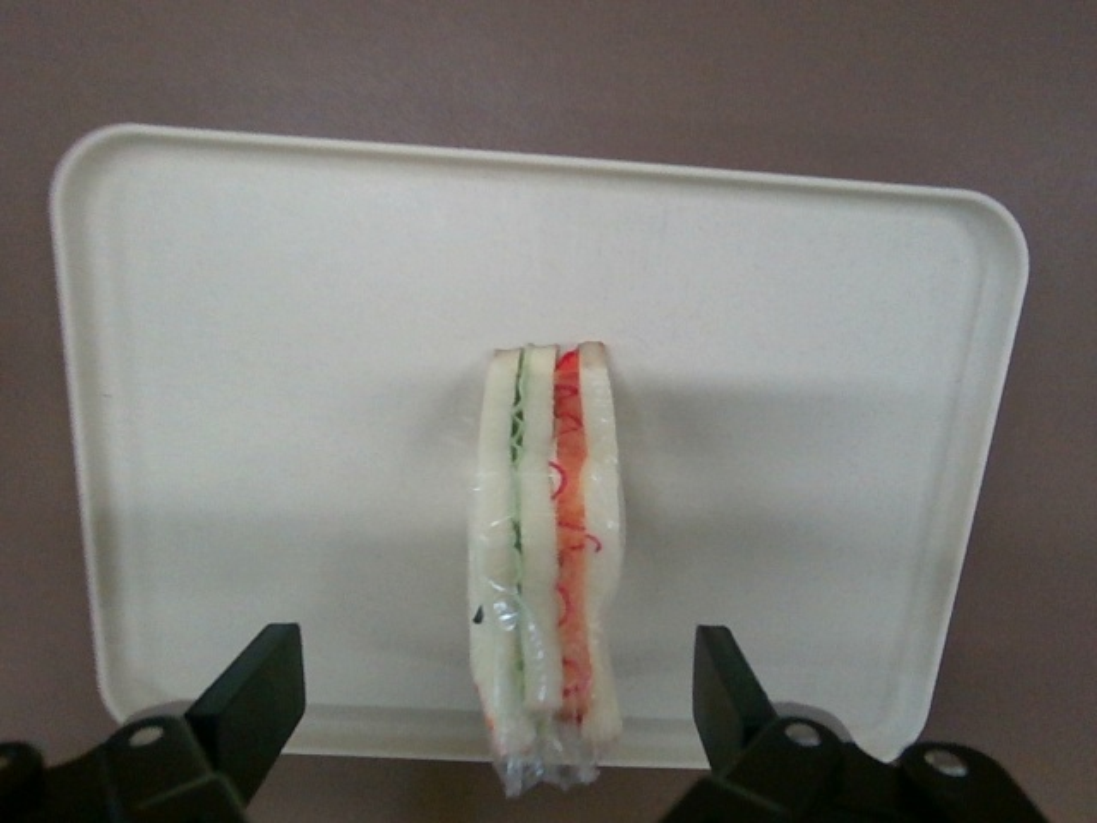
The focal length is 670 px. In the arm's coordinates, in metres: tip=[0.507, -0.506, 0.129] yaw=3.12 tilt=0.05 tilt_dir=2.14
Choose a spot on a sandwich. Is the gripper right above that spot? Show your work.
Sandwich: at (551, 551)
Spot straight below the gripper: (511, 533)
Offset right in the image ≈ 0.014 m
Offset up in the image ≈ -0.006 m
Image right, in the arm's axes = (cos(yaw), sin(yaw)) = (cos(3.12), sin(3.12)) = (-1.000, 0.022)
Image up, in the arm's axes = (-sin(yaw), cos(yaw)) = (-0.022, -1.000)
Move = offset right · image right + offset up · image up = 0.014 · (-1.000, 0.022) + (-0.006) · (-0.022, -1.000) = (-0.014, 0.006) m
Goal = tip + move = (0.507, -0.506) + (-0.014, 0.006) = (0.493, -0.500) m
Distance to move = √((-0.014)² + 0.006²) = 0.015 m
Lined up (within 0.02 m)? 0.015 < 0.02, so yes
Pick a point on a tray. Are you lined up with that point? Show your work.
Tray: at (257, 343)
Spot straight below the gripper: (511, 533)
Offset right in the image ≈ -0.102 m
Offset up in the image ≈ 0.061 m
Image right, in the arm's axes = (cos(yaw), sin(yaw)) = (cos(3.12), sin(3.12)) = (-1.000, 0.022)
Image up, in the arm's axes = (-sin(yaw), cos(yaw)) = (-0.022, -1.000)
Move = offset right · image right + offset up · image up = -0.102 · (-1.000, 0.022) + 0.061 · (-0.022, -1.000) = (0.101, -0.063) m
Goal = tip + move = (0.507, -0.506) + (0.101, -0.063) = (0.608, -0.569) m
Distance to move = √(0.101² + (-0.063)²) = 0.119 m
Lined up (within 0.02 m)? 0.119 ≥ 0.02, so no
